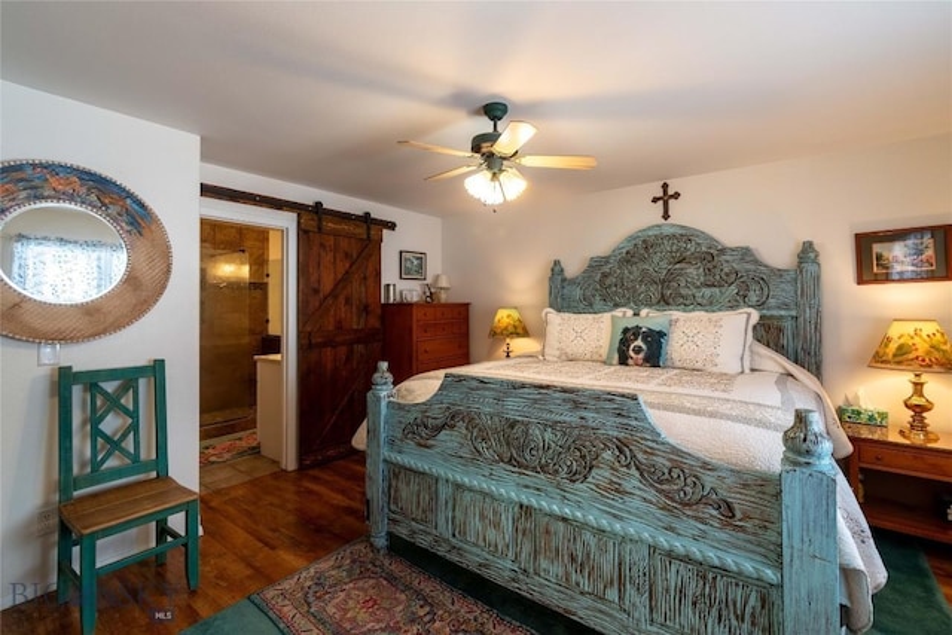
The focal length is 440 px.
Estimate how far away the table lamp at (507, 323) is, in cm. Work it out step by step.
Endpoints: (489, 333), (529, 333)
Real size ~ 37.8 cm
Size in pixels = 529 - 489 = 40 px
Depth = focal length * real size / size in pixels = 440 * 37.8 / 40 = 415.8 cm
